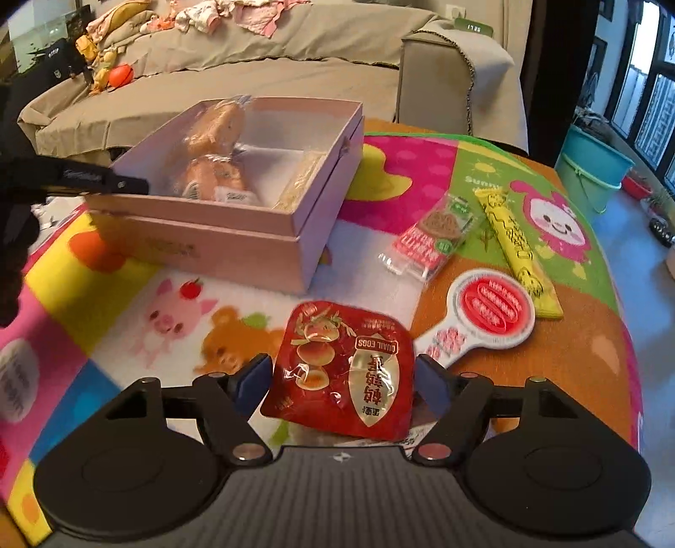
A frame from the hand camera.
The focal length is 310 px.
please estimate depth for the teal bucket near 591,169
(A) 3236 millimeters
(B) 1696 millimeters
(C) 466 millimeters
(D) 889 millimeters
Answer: D
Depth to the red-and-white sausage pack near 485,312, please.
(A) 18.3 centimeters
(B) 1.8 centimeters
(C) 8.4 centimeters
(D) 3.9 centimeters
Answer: A
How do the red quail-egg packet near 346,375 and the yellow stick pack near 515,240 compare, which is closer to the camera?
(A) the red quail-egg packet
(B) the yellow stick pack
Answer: A
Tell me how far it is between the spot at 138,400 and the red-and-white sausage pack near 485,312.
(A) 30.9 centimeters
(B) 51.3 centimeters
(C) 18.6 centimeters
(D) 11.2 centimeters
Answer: C
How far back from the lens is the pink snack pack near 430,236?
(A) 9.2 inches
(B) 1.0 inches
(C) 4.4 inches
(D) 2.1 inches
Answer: A
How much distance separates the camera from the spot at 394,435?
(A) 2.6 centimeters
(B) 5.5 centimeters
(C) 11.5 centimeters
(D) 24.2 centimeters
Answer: C
